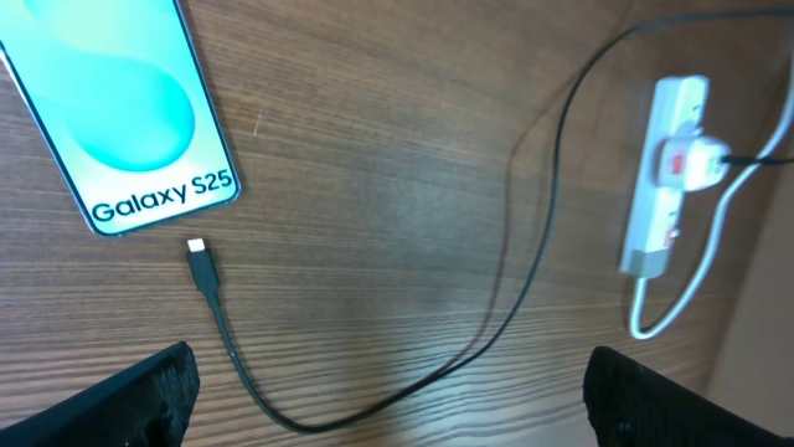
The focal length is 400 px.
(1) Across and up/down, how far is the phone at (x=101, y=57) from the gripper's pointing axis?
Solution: Left by 129 millimeters, up by 61 millimeters.
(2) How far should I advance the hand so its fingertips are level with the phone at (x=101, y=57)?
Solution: 118 millimeters.
